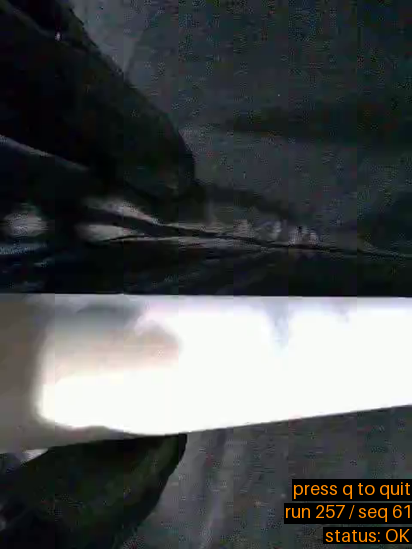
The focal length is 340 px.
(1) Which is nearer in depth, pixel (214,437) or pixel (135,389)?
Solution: pixel (135,389)
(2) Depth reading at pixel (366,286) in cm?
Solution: 14.1
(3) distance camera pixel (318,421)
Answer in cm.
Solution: 14.1
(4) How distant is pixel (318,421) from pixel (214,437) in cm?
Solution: 4.5
